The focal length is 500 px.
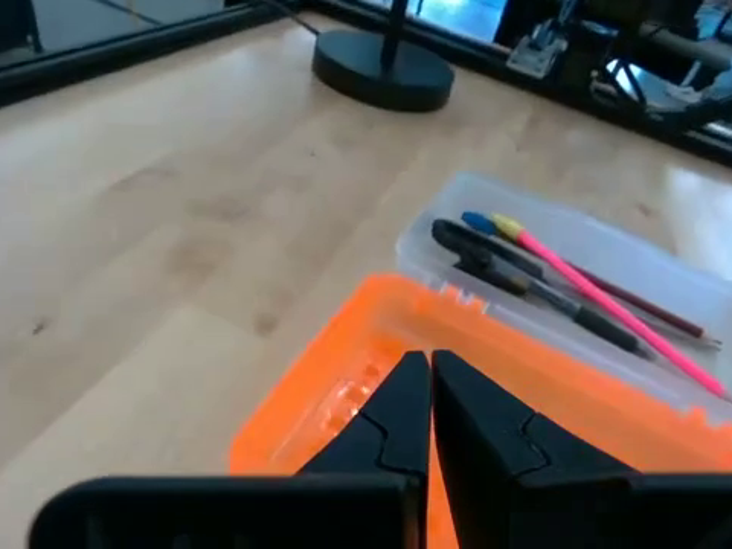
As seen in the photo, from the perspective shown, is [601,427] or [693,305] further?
[693,305]

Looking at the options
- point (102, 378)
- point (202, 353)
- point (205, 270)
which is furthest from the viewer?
point (205, 270)

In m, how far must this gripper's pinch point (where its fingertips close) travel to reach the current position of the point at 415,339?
0.146

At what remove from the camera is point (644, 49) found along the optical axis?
2.640 feet

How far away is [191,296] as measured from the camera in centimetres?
25.3

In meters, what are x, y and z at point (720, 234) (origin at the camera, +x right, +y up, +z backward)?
(0.328, 0.037, -0.445)

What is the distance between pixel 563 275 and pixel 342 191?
0.162 metres

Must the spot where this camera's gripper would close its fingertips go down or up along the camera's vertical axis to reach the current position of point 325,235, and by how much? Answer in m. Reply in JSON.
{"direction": "up", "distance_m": 0.045}

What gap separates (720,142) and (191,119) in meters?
0.610

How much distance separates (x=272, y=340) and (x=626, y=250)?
23.6 centimetres

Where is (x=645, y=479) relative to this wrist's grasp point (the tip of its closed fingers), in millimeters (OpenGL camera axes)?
(7, 5, 74)

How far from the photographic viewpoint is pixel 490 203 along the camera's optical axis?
1.137 ft

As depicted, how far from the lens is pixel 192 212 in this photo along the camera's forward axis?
30.3cm

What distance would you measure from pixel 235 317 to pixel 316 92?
0.986ft

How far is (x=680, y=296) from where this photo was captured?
318 millimetres

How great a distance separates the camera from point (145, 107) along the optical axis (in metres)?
0.386

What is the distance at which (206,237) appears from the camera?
0.952 ft

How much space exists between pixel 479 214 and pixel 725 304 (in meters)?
0.168

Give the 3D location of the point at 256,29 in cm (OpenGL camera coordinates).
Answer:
(-12.5, 28.1, -57.2)

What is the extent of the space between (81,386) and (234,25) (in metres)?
0.470

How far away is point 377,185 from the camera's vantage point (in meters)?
0.375

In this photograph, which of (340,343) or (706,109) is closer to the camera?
(340,343)

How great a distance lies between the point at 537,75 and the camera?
0.619m

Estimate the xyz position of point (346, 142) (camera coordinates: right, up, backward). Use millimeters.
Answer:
(-16, 110, -415)

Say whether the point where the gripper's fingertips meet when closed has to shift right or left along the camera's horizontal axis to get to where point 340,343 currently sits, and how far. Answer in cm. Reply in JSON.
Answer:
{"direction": "left", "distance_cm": 2.5}

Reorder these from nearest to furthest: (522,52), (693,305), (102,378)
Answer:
(102,378) < (693,305) < (522,52)

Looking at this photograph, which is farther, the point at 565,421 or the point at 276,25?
the point at 276,25
